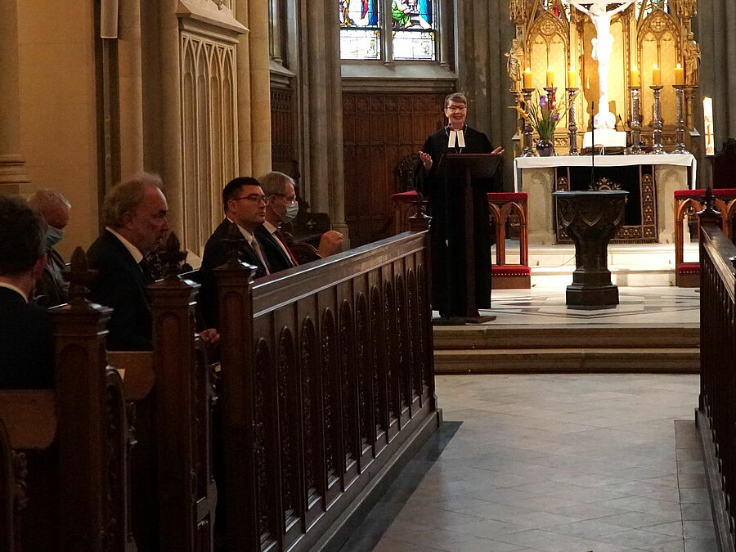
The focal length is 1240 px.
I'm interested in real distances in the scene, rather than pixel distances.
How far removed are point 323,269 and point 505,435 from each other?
2037 mm

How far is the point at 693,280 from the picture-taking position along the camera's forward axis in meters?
10.0

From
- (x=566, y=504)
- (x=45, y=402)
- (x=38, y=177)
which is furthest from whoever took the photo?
(x=38, y=177)

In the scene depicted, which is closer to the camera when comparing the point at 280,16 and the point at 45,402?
the point at 45,402

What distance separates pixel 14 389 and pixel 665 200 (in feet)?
38.2

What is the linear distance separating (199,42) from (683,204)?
439 centimetres

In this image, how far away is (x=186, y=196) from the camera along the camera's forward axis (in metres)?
7.71

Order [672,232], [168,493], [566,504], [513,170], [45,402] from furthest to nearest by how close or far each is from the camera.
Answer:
1. [513,170]
2. [672,232]
3. [566,504]
4. [168,493]
5. [45,402]

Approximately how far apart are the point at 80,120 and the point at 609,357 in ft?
11.3

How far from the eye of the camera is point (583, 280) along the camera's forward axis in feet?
29.3

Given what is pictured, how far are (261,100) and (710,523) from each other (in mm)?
5284

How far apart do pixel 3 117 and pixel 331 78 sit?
8727 mm

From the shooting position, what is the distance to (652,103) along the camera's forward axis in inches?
602

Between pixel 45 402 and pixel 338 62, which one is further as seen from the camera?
pixel 338 62

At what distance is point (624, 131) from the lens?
15202 millimetres

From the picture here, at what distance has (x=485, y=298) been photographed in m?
8.11

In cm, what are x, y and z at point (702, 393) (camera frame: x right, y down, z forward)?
(157, 55, 584)

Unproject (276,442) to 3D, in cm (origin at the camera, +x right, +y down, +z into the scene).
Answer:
(-26, 48, 354)

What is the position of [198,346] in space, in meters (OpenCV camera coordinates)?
(-0.41, 0.17, 3.03)

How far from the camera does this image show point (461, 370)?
7.65 m

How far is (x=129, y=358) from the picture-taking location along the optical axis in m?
2.95

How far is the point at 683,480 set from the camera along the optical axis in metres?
4.92
